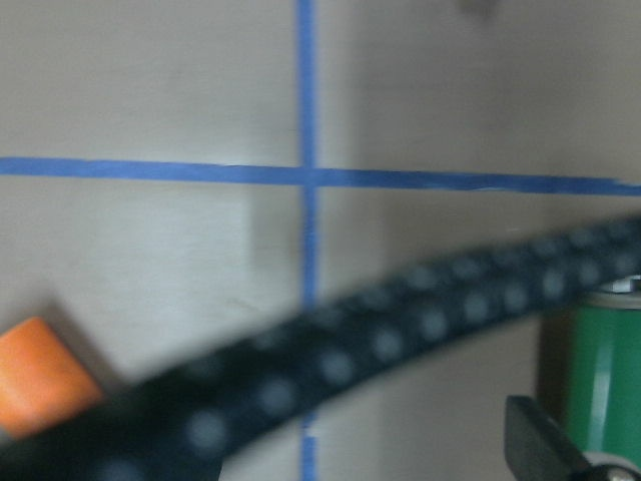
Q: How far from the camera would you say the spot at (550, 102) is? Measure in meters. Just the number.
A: 0.26
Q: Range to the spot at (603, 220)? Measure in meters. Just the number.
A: 0.27
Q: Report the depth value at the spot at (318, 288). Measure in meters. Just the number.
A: 0.27
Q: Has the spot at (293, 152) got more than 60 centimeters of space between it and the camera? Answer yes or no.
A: no
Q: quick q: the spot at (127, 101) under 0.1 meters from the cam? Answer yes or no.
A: no
